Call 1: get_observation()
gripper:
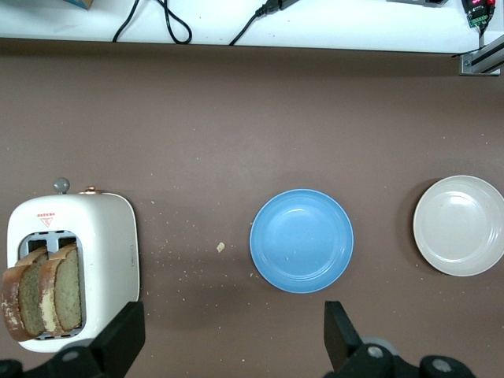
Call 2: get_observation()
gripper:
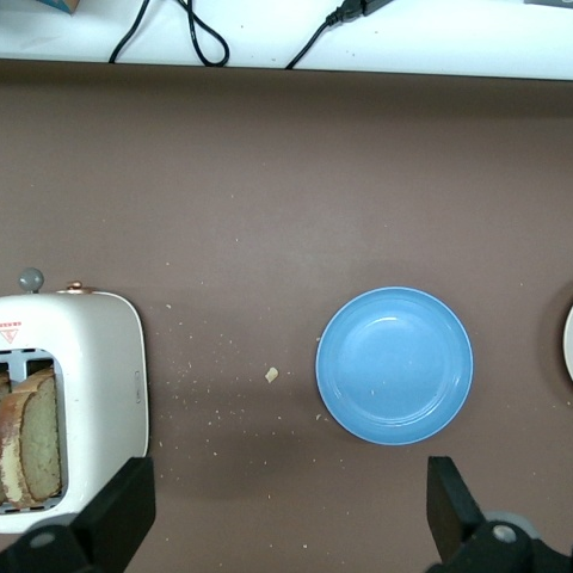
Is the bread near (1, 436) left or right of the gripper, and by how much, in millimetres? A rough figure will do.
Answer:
242 left
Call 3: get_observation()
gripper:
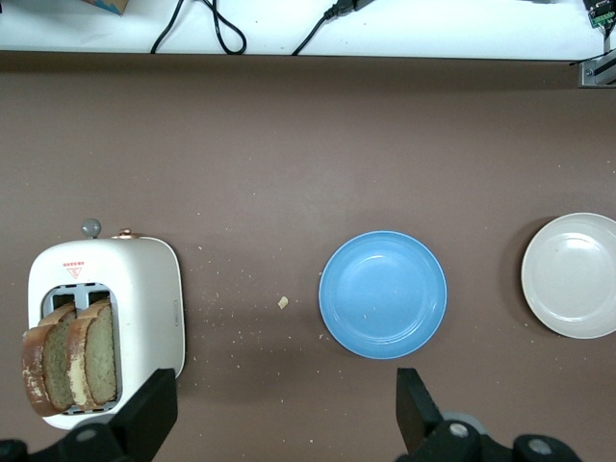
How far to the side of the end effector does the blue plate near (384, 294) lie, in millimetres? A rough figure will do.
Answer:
125 right
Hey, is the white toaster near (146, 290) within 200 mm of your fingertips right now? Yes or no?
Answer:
No
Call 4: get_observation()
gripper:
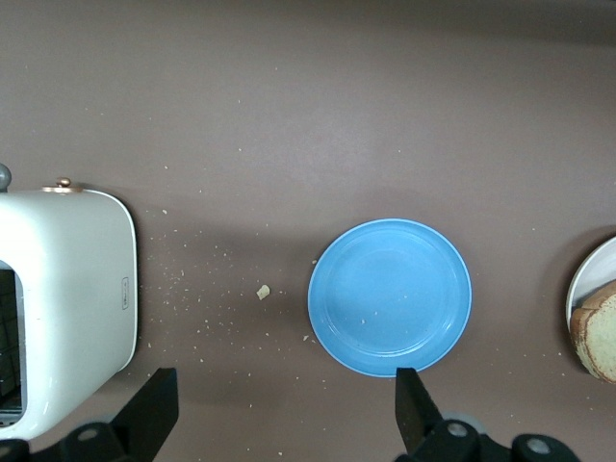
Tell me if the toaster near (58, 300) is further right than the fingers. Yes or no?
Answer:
No
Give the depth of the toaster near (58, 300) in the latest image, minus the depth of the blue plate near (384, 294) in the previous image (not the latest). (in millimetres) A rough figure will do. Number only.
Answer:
-271
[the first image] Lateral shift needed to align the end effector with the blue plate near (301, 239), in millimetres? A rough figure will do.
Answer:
100 right
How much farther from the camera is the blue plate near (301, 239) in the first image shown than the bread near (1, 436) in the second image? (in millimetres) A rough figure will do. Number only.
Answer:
233
